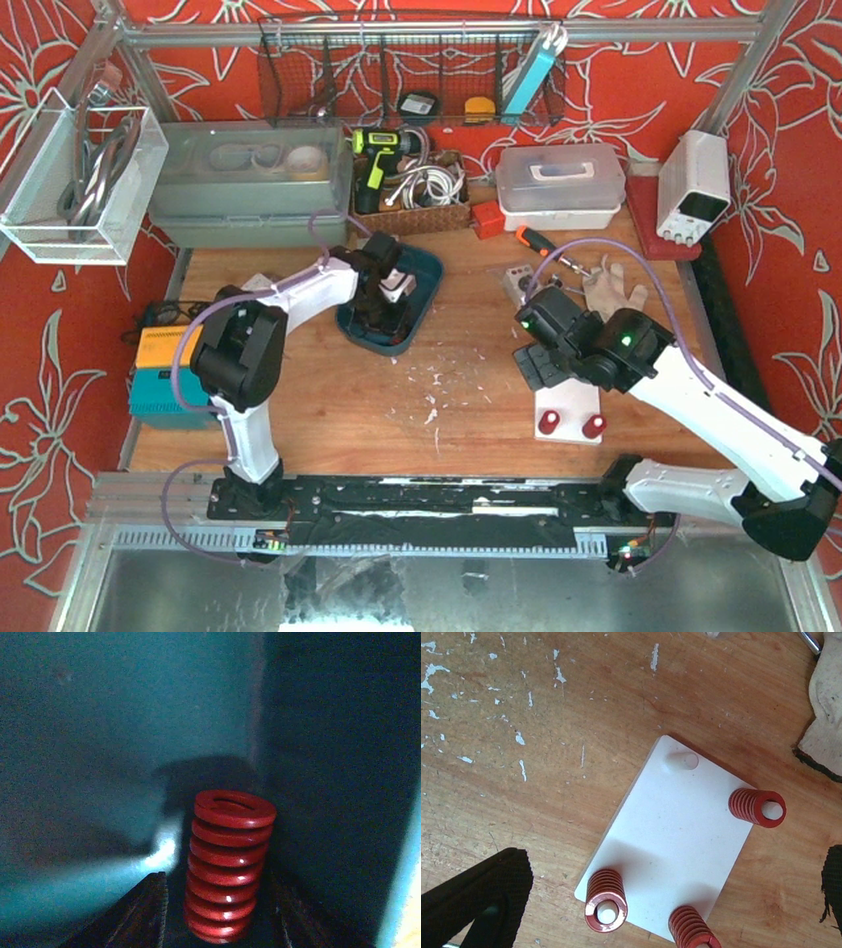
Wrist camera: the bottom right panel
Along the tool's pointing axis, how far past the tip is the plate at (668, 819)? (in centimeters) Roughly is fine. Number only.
15

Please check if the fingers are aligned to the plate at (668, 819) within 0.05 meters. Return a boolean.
False

